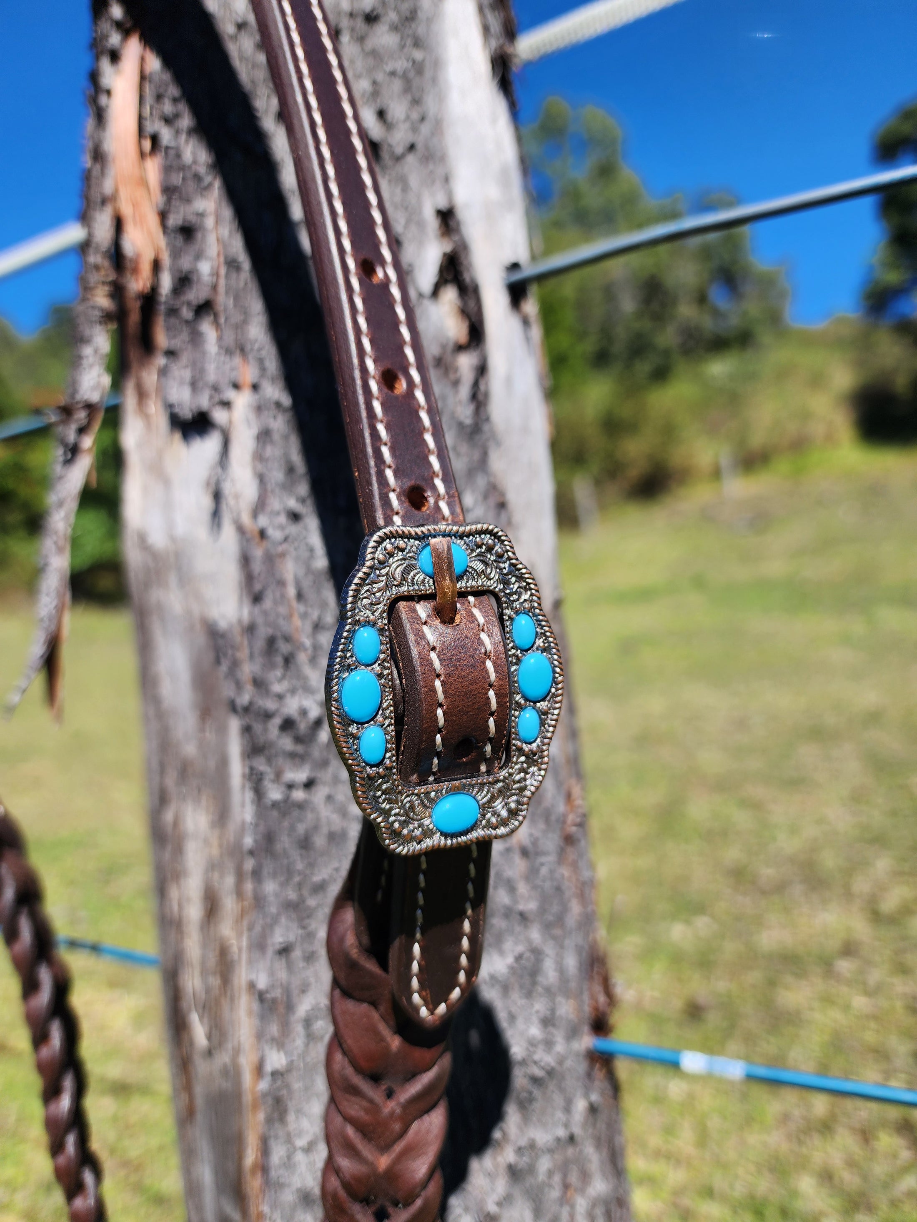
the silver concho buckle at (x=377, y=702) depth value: 21.9cm
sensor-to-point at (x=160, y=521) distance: 32.2cm
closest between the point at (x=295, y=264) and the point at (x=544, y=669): the point at (x=544, y=669)
